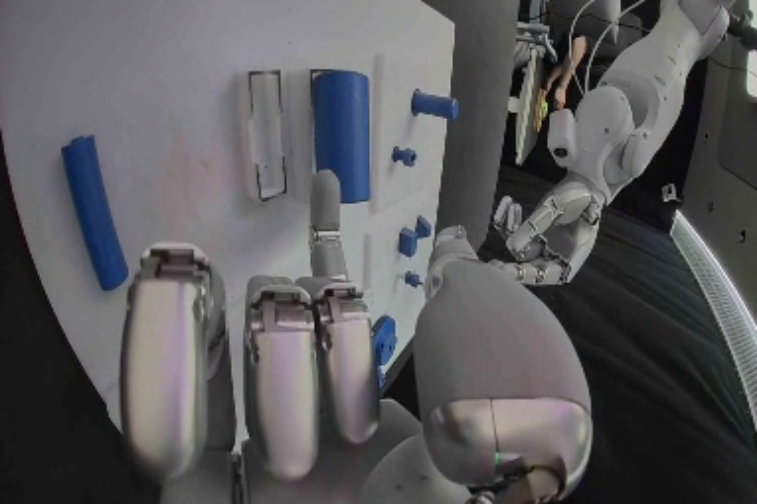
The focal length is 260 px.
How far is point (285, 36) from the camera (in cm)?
12.7
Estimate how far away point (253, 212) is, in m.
0.15
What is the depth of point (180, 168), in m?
0.10
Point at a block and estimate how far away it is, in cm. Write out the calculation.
Location: (342, 131)
Opposite edges: (314, 137), (367, 135)
Apparent size = sqrt((367 - 314)**2 + (137 - 135)**2) = 53 px
True size ~ 3.0 cm
Distance = focal length * true size / apparent size = 260 * 3.0 / 53 = 14.7 cm
